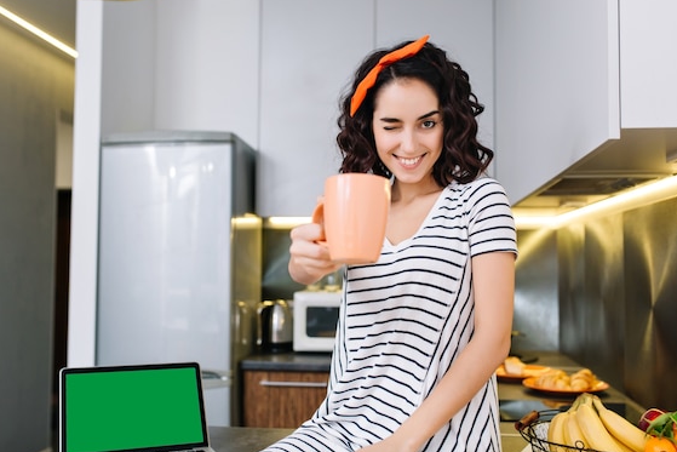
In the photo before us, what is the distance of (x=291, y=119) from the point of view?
3.04m

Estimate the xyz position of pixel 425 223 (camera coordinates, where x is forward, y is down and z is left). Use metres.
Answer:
(1.08, 0.00, -0.13)

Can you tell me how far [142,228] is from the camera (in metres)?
2.74

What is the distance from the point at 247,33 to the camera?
326 cm

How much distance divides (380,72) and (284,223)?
86.6 inches

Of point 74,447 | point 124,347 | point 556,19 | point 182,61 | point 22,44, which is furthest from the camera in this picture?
point 22,44

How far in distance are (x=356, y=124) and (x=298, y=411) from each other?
5.89 feet

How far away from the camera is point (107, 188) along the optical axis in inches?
109

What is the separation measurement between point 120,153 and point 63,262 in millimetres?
4023

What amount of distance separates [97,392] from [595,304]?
6.15 feet

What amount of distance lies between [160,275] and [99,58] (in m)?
0.88

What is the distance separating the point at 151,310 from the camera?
272cm

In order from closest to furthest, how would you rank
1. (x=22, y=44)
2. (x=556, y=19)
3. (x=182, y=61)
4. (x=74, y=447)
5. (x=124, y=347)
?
(x=74, y=447) < (x=556, y=19) < (x=124, y=347) < (x=182, y=61) < (x=22, y=44)

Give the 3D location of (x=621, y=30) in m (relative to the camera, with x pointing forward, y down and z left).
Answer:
(1.05, -0.28, -0.41)

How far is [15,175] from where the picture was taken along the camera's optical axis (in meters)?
4.10

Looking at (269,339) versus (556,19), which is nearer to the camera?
(556,19)

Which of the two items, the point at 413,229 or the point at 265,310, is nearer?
the point at 413,229

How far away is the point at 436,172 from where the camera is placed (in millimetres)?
1156

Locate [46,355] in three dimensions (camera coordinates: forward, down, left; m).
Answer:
(4.40, 0.79, 1.77)

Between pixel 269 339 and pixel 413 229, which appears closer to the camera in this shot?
pixel 413 229

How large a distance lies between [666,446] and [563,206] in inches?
73.6

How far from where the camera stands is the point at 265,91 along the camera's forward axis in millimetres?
3052

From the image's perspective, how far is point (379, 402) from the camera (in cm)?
106
